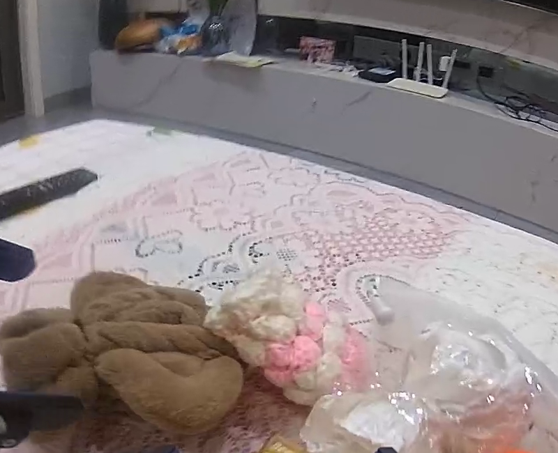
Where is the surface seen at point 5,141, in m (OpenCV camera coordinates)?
(-1.142, -0.410, 1.995)

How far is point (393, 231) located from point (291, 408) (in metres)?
0.23

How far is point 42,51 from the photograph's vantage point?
2242 millimetres

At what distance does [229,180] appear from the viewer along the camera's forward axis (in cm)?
53.4

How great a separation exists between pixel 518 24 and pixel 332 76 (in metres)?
0.65

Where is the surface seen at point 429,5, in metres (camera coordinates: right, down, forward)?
(0.497, -0.774, 1.630)

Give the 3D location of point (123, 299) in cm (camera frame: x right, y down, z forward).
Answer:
(-7.6, 3.4, 24.8)

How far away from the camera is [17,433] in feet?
0.45

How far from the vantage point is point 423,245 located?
0.43 metres

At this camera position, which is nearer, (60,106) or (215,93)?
(215,93)

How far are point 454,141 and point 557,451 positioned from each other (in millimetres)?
1410

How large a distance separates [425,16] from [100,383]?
1739 mm

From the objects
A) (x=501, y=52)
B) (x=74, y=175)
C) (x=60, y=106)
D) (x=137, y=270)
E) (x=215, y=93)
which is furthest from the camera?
(x=60, y=106)

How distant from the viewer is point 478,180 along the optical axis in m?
1.53

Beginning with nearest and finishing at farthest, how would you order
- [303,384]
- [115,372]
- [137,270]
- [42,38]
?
[115,372]
[303,384]
[137,270]
[42,38]

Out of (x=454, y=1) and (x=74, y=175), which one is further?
(x=454, y=1)

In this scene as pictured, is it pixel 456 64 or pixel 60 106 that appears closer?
pixel 456 64

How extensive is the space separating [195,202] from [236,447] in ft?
0.94

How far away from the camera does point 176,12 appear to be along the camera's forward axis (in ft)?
7.27

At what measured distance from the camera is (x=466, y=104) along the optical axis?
4.973 feet

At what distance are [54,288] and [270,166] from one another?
0.980ft

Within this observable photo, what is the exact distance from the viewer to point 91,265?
1.228 feet

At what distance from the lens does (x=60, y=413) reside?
0.16 m
